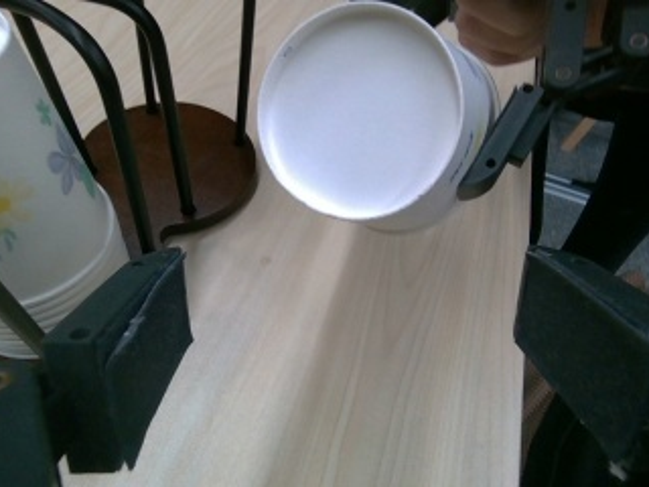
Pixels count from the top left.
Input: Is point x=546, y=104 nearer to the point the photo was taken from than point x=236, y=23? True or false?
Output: true
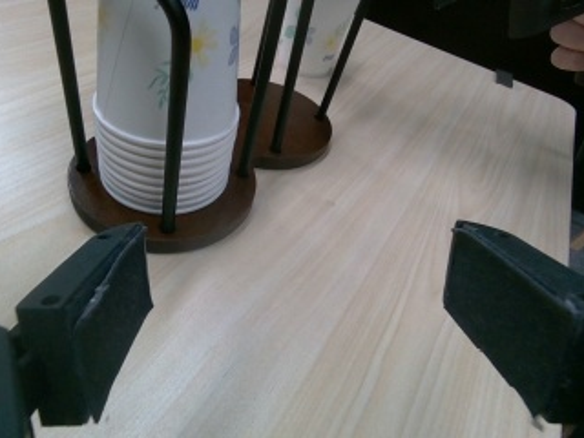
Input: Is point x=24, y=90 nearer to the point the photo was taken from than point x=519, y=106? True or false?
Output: true
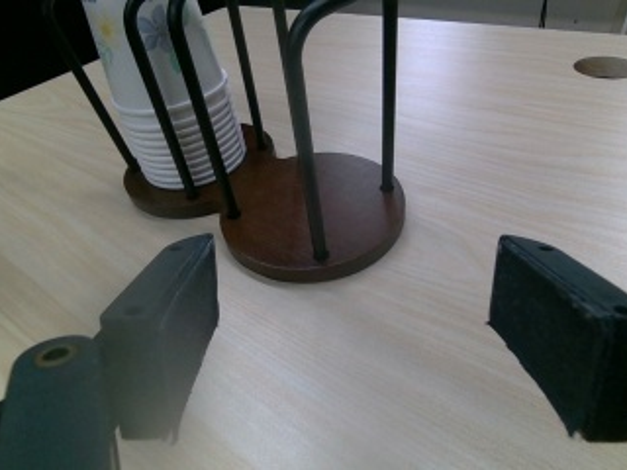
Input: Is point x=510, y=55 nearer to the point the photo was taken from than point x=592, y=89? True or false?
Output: false
